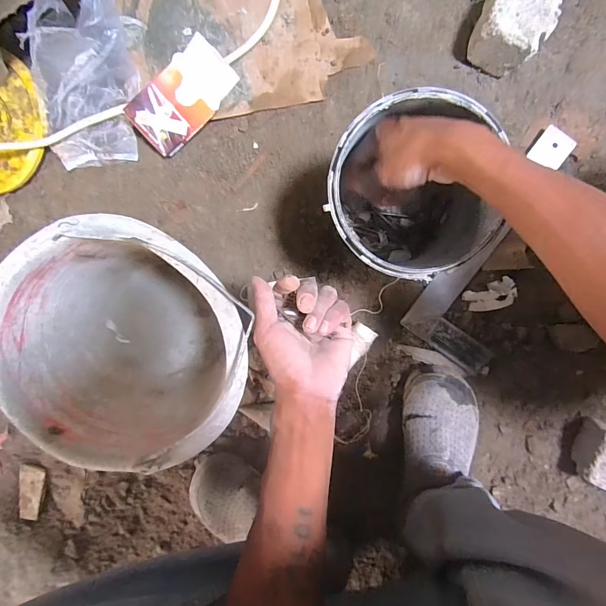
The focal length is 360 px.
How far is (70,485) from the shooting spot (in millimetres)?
560

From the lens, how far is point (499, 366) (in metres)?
0.500

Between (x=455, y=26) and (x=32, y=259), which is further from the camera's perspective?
(x=455, y=26)

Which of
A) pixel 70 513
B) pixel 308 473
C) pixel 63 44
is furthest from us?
pixel 70 513

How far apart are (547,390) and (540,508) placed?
18.8 centimetres

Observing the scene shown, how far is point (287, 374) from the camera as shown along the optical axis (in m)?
0.312

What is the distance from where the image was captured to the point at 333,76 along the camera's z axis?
17.76 inches

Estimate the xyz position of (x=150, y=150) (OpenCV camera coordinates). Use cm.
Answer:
(-20.1, -20.1, 47.3)

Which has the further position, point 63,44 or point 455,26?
point 455,26

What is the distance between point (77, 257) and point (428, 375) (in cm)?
43.3

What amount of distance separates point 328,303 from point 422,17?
399 mm

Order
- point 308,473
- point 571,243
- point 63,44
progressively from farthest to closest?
point 63,44
point 308,473
point 571,243

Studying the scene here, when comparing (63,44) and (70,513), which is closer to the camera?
(63,44)

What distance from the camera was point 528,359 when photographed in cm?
49.1

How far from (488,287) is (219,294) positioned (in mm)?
355

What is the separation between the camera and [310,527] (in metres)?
0.305

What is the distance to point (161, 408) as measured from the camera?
1.444 feet

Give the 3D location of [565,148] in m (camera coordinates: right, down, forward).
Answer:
(0.325, -0.191, 0.437)

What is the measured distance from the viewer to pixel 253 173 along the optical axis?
0.477 meters

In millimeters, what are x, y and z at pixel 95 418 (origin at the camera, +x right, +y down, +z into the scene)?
(-230, 128, 409)

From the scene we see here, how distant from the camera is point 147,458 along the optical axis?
0.356 m

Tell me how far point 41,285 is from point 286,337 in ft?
0.874

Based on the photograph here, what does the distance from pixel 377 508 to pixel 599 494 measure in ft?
1.044
